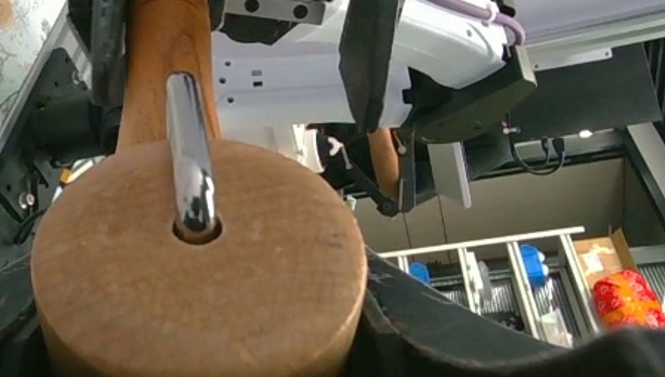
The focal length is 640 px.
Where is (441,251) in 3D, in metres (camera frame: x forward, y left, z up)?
(4.310, -0.666, -0.393)

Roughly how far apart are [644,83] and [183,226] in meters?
1.040

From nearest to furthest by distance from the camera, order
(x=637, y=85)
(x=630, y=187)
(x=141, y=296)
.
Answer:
(x=141, y=296), (x=637, y=85), (x=630, y=187)

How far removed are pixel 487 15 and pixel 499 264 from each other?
3.825m

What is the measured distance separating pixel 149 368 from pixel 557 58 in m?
0.946

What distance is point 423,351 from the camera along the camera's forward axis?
6.7 centimetres

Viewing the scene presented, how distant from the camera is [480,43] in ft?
1.563

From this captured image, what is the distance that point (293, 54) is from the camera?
0.546 m

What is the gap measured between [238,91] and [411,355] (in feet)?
1.550

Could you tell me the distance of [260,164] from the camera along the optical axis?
87mm

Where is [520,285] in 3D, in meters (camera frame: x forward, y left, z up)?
(3.911, -1.033, -0.540)

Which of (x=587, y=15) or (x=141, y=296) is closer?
(x=141, y=296)

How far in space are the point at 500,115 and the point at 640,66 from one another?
54.8 cm

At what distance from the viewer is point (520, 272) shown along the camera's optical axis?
12.973ft

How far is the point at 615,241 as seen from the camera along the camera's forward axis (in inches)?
163.30

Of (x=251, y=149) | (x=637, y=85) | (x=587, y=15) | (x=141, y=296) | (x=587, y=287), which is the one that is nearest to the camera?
(x=141, y=296)

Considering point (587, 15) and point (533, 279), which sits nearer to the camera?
point (587, 15)

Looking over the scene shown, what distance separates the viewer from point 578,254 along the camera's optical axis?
408.9cm

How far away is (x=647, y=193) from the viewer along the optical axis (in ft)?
13.949

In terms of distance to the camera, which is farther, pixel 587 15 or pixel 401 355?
pixel 587 15

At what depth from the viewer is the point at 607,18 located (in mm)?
905

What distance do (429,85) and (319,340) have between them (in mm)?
488

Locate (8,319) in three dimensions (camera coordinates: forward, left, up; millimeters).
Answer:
(73, 39, -16)
